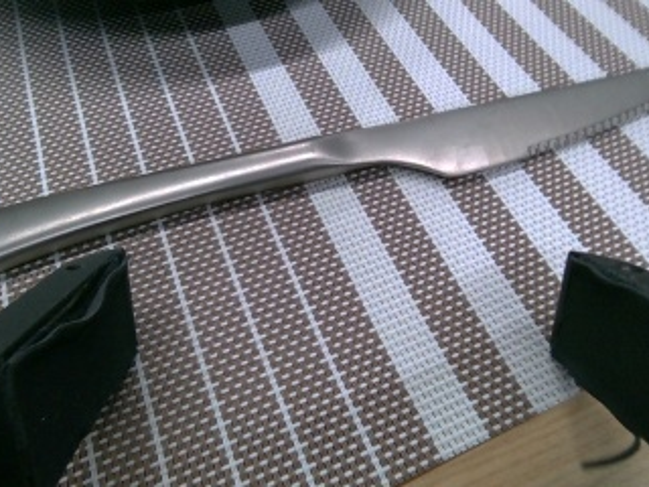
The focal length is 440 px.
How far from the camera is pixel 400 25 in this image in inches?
5.75

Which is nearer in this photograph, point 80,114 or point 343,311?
point 343,311

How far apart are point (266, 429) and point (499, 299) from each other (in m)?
0.06

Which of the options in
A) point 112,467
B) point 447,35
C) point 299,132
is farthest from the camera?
point 447,35

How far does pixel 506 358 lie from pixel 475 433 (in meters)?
0.02

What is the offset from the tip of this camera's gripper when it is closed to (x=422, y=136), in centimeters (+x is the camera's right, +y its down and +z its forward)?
(2.2, -3.6, 0.6)

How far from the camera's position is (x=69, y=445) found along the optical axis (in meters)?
0.06

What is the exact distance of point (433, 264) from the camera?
0.11 metres

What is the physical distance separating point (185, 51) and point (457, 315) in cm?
11.3

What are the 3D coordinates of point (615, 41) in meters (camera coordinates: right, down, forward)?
(0.094, -0.065, 0.146)

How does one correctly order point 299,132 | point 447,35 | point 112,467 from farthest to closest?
point 447,35, point 299,132, point 112,467

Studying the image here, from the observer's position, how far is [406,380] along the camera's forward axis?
94 millimetres

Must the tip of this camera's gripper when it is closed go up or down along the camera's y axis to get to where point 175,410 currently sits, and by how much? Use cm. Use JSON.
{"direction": "down", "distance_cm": 2.7}

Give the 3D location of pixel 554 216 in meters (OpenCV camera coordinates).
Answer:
(0.058, -0.007, 0.114)

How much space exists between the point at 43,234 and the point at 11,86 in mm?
62

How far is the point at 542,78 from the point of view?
13.7cm

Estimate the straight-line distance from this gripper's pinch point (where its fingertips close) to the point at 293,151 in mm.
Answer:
34

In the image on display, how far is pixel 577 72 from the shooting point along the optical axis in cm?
13.9

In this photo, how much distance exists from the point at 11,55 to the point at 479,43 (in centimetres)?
15.0

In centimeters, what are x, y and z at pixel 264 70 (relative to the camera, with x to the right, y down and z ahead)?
(-1.9, -5.3, 13.5)

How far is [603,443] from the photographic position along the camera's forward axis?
9.0 centimetres

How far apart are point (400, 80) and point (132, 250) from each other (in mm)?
91

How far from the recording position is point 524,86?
13.5 centimetres

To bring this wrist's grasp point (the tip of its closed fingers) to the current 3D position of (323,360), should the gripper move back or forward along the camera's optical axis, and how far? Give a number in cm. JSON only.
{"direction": "back", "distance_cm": 1.9}

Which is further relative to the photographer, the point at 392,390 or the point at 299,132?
the point at 299,132

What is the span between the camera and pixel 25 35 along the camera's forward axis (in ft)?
0.46

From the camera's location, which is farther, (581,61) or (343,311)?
(581,61)
